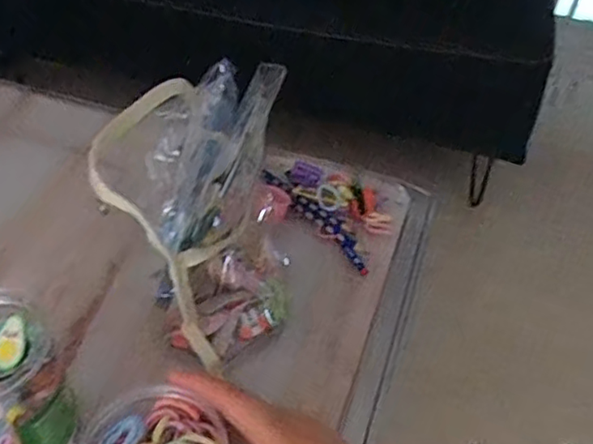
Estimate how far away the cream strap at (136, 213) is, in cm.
39.8
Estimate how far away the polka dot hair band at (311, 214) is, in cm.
57.5
